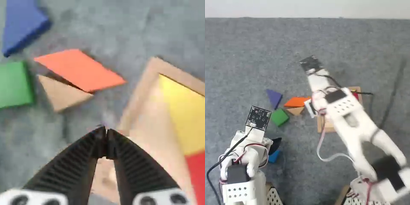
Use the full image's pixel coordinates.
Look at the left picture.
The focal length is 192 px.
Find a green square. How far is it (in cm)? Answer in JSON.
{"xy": [7, 83], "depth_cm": 15.4}
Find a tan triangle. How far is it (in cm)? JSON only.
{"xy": [60, 95], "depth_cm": 15.6}
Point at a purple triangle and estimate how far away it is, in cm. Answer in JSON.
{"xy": [22, 21], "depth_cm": 15.3}
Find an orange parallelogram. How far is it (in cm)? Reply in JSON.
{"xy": [79, 68], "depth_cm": 15.4}
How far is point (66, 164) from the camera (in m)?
0.09
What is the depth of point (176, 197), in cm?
7.6
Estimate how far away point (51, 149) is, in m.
0.17
